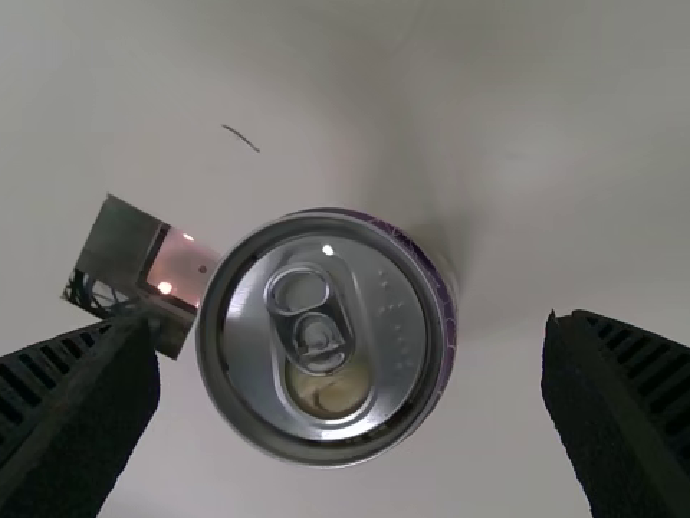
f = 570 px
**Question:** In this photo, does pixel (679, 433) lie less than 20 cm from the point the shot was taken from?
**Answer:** yes

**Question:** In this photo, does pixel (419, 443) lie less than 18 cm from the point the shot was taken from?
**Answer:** no

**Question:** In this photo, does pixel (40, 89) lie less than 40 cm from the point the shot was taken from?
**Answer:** yes

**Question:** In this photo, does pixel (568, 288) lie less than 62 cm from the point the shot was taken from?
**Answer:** yes

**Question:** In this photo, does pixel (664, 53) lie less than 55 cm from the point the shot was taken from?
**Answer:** yes

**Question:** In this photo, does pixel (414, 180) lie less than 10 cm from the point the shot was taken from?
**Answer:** no

